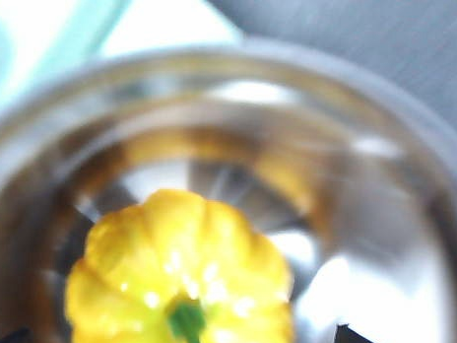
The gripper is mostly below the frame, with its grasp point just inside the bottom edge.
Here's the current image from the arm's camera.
Q: How far away along the pointing direction is the small glossy yellow-orange ribbed pumpkin located at (181, 303) from the gripper fingertips? Tell me briefly.
A: 0.6 inches ahead.
